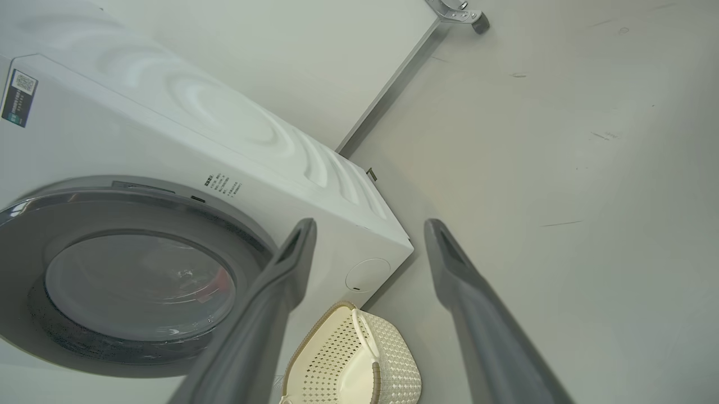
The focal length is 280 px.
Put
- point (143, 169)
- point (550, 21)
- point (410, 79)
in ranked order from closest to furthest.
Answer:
1. point (143, 169)
2. point (550, 21)
3. point (410, 79)

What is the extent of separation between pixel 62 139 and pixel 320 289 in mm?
471

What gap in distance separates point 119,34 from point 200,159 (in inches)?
14.76

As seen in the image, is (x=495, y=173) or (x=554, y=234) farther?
(x=495, y=173)

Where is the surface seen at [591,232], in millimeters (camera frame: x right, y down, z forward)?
(360, 18, 414)

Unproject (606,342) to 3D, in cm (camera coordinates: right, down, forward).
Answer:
(32.5, 16.0, 34.4)

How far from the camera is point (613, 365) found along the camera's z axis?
0.33 m

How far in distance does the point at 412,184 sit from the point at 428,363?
469mm

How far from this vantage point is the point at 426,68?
98.7 cm

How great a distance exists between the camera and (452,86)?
2.729 feet

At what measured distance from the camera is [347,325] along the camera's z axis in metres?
0.62

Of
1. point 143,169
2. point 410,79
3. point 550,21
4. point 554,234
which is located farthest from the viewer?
point 410,79

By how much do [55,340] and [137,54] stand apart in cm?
54.6

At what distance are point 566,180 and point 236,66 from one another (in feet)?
2.89

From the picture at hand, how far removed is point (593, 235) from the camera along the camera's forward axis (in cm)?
41.1

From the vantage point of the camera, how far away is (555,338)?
1.278 ft

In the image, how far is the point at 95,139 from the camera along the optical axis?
0.34 m

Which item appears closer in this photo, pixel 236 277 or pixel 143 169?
pixel 143 169

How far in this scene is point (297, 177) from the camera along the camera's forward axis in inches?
20.89

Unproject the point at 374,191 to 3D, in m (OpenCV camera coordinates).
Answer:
(0.051, -0.090, 0.847)

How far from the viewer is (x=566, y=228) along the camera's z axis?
445mm

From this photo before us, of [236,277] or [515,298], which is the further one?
[236,277]

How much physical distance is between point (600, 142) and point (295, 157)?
56.8 cm
